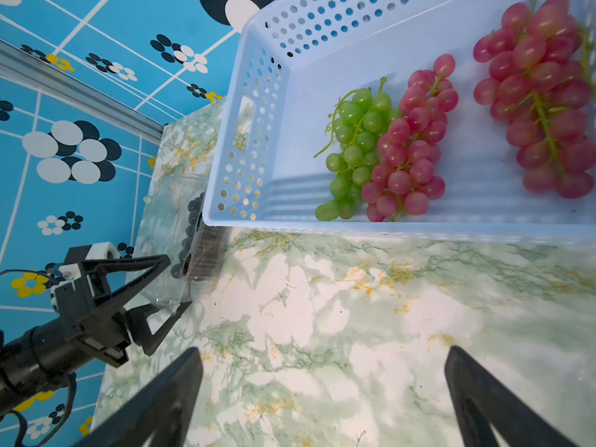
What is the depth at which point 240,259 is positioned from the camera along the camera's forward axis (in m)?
0.350

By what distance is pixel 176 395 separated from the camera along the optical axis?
0.279 feet

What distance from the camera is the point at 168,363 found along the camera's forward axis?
1.305 ft

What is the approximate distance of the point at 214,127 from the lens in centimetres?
48.0

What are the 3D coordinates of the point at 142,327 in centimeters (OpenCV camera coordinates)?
(-21.0, 13.3, 36.0)

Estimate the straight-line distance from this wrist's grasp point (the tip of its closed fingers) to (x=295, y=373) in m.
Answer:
0.192

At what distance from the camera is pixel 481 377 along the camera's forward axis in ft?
0.230

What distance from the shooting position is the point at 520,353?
16.1 centimetres

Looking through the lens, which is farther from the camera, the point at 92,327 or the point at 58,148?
the point at 58,148

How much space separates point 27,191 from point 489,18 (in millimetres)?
754

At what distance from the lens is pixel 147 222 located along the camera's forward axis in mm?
553

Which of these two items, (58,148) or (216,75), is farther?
(58,148)

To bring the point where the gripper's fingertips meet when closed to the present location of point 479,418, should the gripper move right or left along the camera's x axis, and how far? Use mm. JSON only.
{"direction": "right", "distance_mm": 45}

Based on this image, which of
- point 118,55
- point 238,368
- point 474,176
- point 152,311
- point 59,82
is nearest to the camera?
point 474,176

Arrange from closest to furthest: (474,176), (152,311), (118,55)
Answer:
(474,176) < (152,311) < (118,55)

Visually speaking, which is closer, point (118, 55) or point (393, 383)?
point (393, 383)

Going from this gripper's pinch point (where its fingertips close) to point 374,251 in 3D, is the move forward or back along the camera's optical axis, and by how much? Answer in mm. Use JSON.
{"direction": "forward", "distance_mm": 142}

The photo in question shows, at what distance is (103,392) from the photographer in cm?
50.3

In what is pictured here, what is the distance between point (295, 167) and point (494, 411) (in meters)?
0.290

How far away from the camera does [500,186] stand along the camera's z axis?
0.186m

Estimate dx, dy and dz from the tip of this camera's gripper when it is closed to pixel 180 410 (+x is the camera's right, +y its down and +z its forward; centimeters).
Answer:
(-4.6, 0.8, -1.0)

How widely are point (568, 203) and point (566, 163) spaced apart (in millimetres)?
30

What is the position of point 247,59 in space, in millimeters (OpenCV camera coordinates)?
(-63, -194, 318)

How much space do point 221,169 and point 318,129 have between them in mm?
126

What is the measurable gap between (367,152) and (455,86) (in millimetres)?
97

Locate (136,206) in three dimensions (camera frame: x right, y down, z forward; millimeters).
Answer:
(-394, -39, 646)

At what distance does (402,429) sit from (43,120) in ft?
2.451
